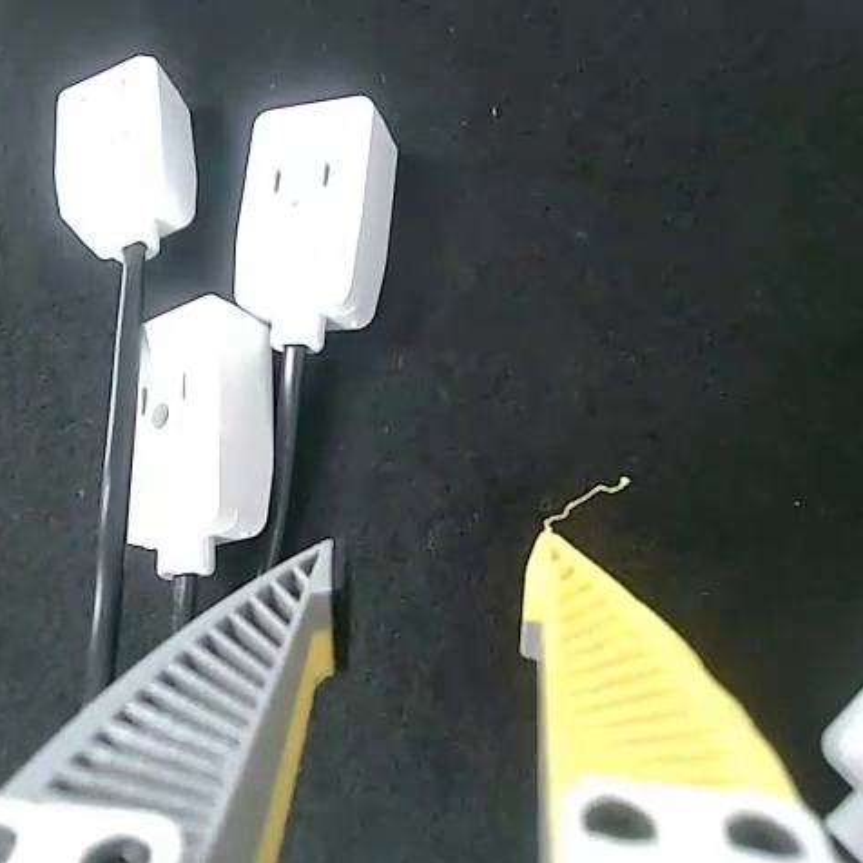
1. Give your best guess for how wide the white plug at column 321, row 158 is. Use millimeters. Number only.
32
2. What's the overall length of the white plug at column 321, row 158 (millimeters)? Number only.
54
3. the depth at the white plug at column 321, row 158 (millimeters)? Number only.
177
